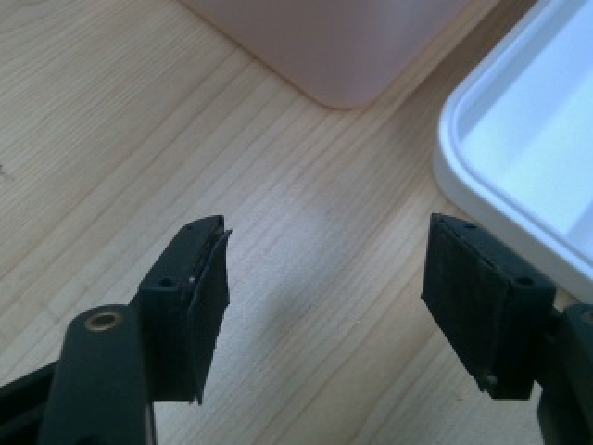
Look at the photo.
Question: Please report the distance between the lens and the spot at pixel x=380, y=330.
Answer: About 5.9in.

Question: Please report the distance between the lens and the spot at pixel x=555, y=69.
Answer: About 7.0in.

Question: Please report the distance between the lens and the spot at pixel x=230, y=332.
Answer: About 6.0in.

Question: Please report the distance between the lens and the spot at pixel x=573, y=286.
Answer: About 5.3in.

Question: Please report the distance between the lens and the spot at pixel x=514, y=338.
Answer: About 2.9in.

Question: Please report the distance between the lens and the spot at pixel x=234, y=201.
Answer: About 6.5in.

